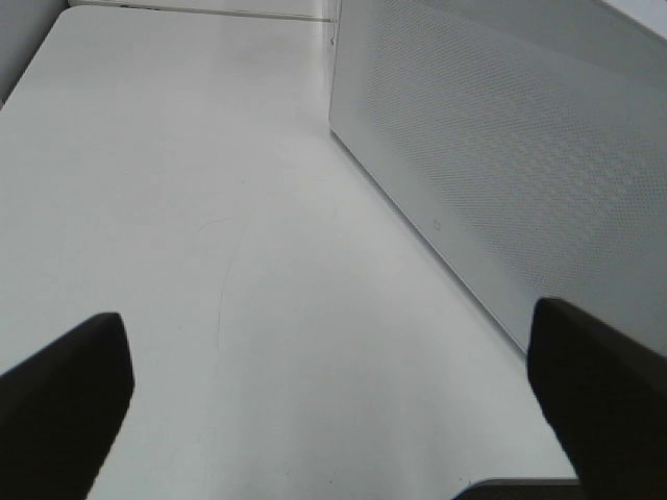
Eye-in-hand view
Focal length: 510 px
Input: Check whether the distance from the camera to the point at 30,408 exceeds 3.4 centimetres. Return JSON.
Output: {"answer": true}
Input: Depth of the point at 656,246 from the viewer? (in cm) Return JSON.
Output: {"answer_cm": 26.5}
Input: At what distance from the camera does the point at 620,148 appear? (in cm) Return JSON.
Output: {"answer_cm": 26.5}
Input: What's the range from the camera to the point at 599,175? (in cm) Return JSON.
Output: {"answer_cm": 28.1}
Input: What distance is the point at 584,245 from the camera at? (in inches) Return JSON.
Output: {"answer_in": 12.0}
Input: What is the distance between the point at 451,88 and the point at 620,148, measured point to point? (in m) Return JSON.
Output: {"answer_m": 0.127}
